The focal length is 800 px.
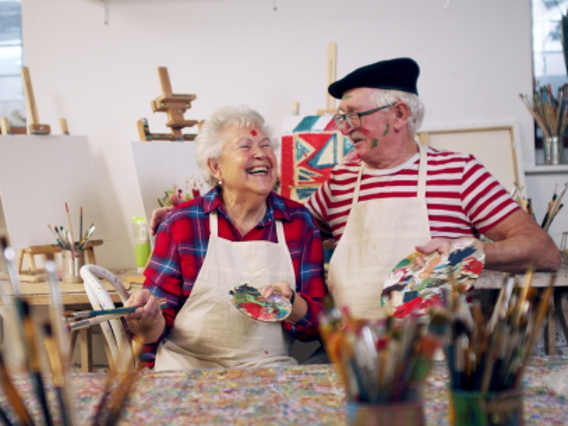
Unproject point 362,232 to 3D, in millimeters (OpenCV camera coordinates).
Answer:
(238, 60, 2434)

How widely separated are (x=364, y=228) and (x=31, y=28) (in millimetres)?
2139

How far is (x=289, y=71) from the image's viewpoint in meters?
3.69

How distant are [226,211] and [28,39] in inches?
73.0

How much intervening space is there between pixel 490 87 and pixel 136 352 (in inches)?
118

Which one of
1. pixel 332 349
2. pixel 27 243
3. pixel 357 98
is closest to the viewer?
pixel 332 349

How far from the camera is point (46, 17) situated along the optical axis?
3.73 metres

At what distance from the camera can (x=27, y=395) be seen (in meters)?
1.47

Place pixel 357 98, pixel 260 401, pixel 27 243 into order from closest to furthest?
pixel 260 401, pixel 357 98, pixel 27 243

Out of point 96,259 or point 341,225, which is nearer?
point 341,225

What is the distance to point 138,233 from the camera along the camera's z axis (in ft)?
10.9

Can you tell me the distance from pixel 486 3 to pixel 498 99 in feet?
1.44

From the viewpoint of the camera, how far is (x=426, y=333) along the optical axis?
0.97 m

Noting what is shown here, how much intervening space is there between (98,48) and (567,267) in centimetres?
229

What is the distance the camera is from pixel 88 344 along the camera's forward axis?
337 centimetres

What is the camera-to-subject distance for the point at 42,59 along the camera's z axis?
375cm

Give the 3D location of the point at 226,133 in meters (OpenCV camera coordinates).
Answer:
(-0.17, -0.24, 2.43)

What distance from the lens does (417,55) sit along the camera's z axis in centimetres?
365

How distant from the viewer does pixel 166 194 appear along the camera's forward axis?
3.33 metres

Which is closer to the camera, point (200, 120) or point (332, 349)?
point (332, 349)

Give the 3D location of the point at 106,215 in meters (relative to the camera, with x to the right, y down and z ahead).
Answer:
(-0.84, 0.01, 3.78)

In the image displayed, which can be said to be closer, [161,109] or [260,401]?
[260,401]

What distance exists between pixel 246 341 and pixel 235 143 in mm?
592
